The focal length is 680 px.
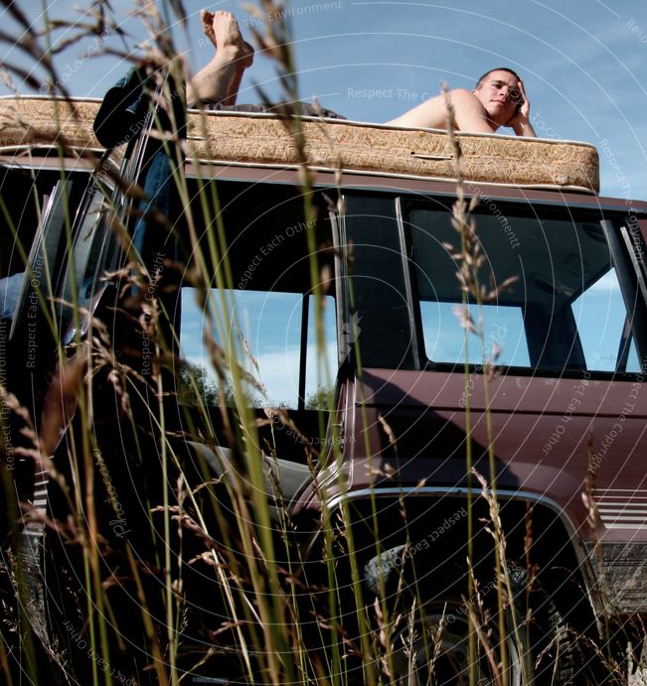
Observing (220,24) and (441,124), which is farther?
(441,124)

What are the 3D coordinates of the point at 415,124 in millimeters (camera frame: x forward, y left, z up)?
(2245, -303, 714)

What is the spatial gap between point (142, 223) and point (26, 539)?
2.69 feet

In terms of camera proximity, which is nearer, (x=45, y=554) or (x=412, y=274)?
(x=45, y=554)

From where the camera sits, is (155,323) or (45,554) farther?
(45,554)

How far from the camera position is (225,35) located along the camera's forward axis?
1910 millimetres

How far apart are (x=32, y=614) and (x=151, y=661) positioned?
42cm

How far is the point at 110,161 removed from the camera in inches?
68.9

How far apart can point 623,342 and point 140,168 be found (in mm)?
1600

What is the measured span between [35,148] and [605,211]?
1.84 meters

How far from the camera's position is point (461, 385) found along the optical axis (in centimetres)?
202

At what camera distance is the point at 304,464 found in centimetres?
297

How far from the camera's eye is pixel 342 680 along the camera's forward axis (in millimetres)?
1500

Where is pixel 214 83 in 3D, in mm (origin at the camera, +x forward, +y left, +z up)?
(2145, 336, 799)

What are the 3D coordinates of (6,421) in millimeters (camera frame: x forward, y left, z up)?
(1360, 623, -155)

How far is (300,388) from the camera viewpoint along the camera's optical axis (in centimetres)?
359

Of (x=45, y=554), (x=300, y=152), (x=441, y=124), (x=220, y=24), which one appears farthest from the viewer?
(x=441, y=124)

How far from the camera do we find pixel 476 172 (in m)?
2.22

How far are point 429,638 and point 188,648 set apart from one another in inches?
26.6

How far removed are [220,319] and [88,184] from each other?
52.8 inches

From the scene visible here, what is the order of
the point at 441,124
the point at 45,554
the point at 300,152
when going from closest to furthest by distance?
the point at 300,152
the point at 45,554
the point at 441,124

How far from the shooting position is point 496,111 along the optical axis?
2215mm

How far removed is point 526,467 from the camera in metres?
1.94
